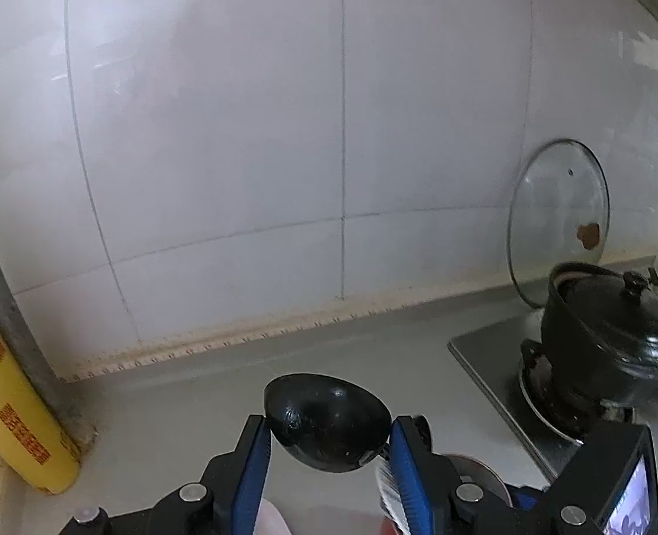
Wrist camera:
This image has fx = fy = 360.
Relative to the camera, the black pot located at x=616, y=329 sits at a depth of 30.0 centimetres.
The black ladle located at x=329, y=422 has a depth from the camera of 10.6 centimetres.
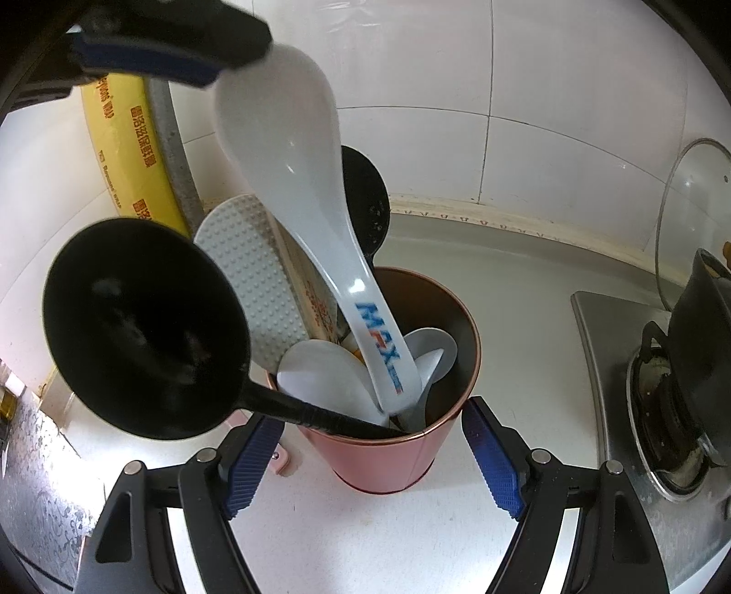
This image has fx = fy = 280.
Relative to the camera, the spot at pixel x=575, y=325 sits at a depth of 29.2 centimetres.
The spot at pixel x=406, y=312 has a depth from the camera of 17.1 centimetres.
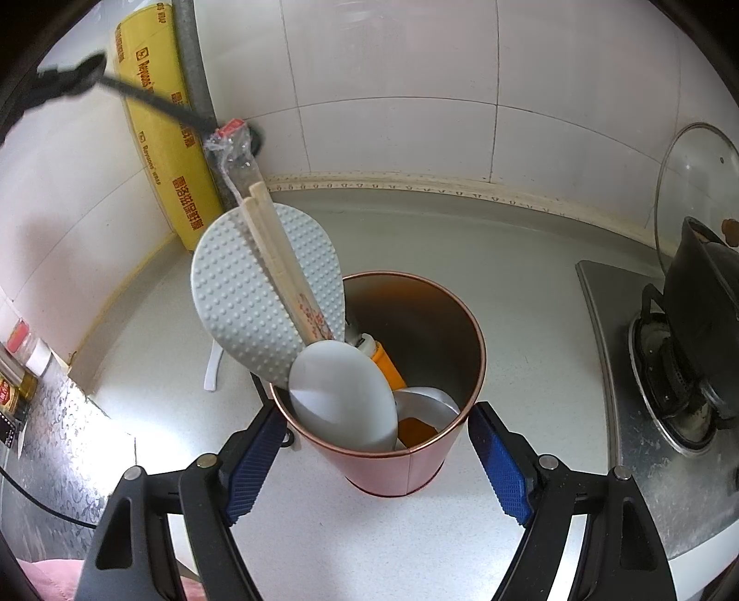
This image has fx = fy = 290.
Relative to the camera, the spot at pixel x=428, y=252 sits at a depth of 35.3 centimetres.
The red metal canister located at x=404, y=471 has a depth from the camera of 11.2 centimetres.
